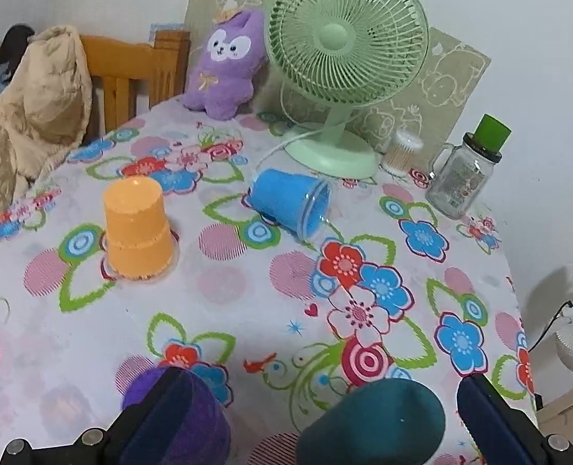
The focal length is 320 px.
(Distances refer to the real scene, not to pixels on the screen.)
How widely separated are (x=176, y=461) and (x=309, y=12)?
45.7cm

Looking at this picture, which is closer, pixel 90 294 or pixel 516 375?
pixel 90 294

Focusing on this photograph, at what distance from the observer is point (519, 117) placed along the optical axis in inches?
18.98

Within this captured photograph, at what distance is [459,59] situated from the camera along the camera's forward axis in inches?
18.47

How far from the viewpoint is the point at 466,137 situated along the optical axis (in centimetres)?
44.7

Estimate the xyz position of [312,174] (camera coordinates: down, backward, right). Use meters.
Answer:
(-0.091, -0.497, 0.039)

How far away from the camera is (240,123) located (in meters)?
0.581

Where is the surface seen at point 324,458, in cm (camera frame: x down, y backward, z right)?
(12.7, -14.8, 1.9)

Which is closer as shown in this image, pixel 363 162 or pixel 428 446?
pixel 428 446

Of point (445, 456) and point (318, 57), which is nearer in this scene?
point (445, 456)

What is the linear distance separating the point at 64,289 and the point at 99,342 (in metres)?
0.075

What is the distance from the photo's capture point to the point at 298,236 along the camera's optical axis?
0.350 meters

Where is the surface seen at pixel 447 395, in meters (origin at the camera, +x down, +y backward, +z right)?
(0.159, -0.256, 0.158)

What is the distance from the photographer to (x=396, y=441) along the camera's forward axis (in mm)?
120

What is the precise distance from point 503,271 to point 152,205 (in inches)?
20.23

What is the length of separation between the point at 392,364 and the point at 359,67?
34.7 cm

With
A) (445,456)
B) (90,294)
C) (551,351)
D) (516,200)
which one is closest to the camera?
(445,456)

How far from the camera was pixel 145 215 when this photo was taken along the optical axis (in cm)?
24.7

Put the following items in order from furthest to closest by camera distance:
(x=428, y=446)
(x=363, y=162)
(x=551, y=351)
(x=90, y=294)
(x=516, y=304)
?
(x=551, y=351) > (x=363, y=162) > (x=516, y=304) > (x=90, y=294) > (x=428, y=446)

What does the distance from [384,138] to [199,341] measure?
53.4cm

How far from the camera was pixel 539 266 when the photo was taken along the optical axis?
2.105ft

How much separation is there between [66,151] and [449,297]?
2.859 ft

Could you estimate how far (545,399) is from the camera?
90.6 cm
